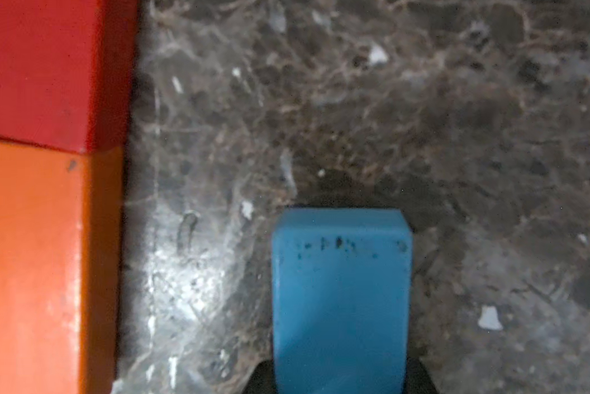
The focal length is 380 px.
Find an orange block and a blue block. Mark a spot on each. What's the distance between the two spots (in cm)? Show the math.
Orange block: pixel (31, 203), depth ≈ 7.4 cm
Blue block: pixel (339, 252), depth ≈ 7.7 cm
Gap in the image plane ≈ 6.2 cm
Depth gap = 7.7 − 7.4 = 0.3 cm
Distance = √(gap in the image plane² + depth gap²) = √(6.2² + 0.3²) = 6.2 cm
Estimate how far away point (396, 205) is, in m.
0.090
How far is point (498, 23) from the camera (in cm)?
8.3
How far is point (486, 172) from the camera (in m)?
0.089
